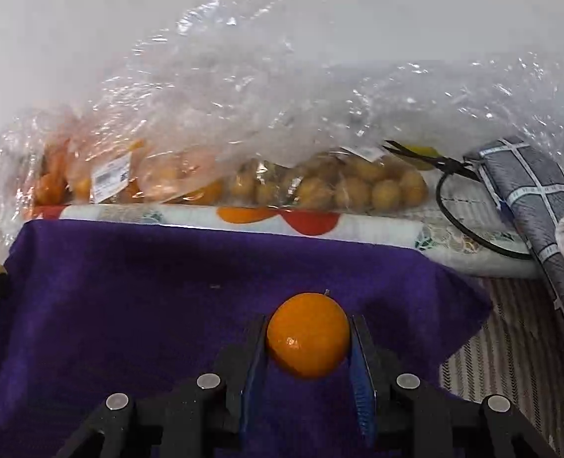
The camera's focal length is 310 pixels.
How much farther into the scene does the spot at (x=248, y=290) lie than the spot at (x=417, y=265)?
a) 2.0 cm
b) 3.3 cm
b
What distance separates the spot at (x=525, y=391) from the spot at (x=158, y=354)?
a) 40.7 cm
b) 22.3 cm
b
Is the spot at (x=525, y=391) more in the foreground than the spot at (x=77, y=100)?
a) Yes
b) No
a
Could you estimate how far the spot at (x=296, y=192) is from the camera?
a) 13.4 cm
b) 35.6 cm
c) 21.9 cm
d) 8.2 cm
c
